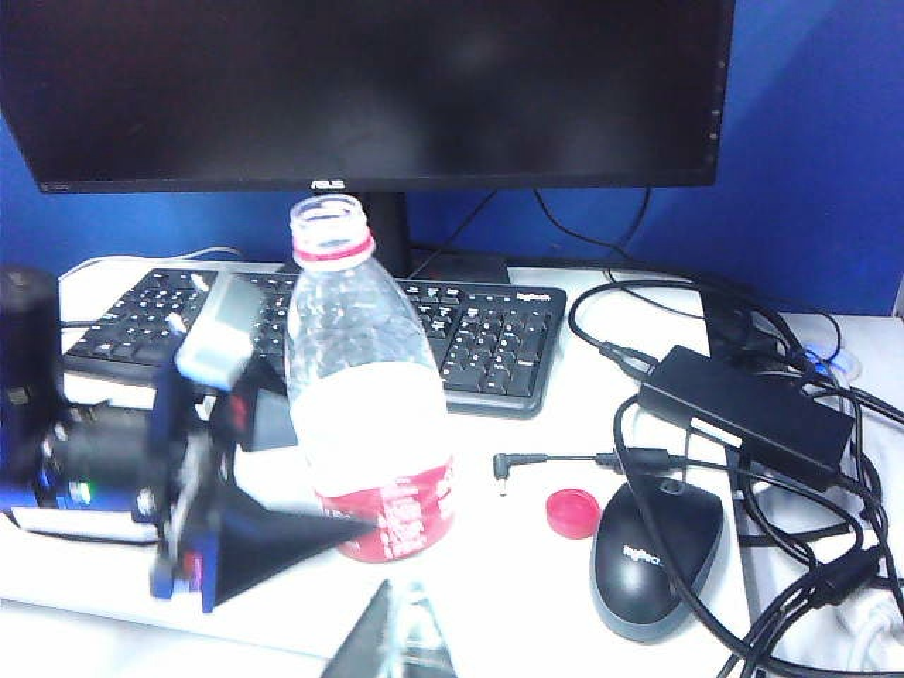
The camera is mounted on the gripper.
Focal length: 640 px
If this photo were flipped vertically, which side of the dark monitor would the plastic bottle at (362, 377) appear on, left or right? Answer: right
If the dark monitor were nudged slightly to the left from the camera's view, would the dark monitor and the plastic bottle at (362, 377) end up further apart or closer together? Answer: further apart
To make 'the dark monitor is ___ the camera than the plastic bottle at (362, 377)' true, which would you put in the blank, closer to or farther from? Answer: farther from
